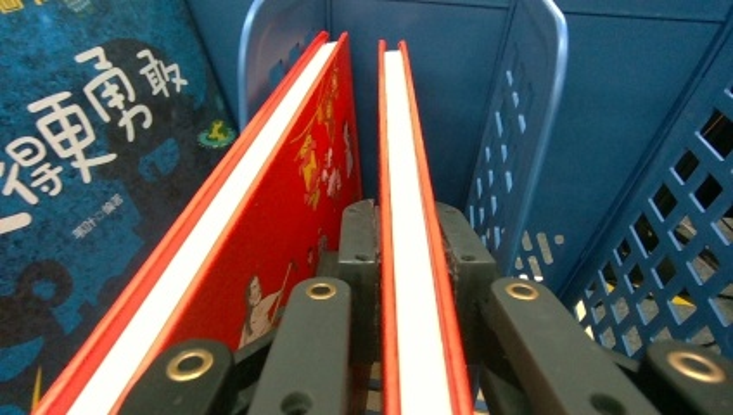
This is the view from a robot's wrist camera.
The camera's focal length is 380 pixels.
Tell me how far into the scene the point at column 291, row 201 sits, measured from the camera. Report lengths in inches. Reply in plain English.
Along the camera's viewing axis, the point at column 291, row 201 is 4.1 in out.
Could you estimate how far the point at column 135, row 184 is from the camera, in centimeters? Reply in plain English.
The range from the camera to the point at column 135, row 184 is 15.3 cm.
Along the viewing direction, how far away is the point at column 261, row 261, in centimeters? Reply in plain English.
From the lens, the point at column 261, row 261 is about 8.1 cm away.
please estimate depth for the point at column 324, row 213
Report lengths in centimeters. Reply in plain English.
The point at column 324, row 213 sits 12.9 cm from the camera.
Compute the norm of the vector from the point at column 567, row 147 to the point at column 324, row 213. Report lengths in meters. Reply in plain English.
The real-world distance between the point at column 567, row 147 and the point at column 324, row 213 is approximately 0.136 m.
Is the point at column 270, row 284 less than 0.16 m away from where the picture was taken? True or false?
True.
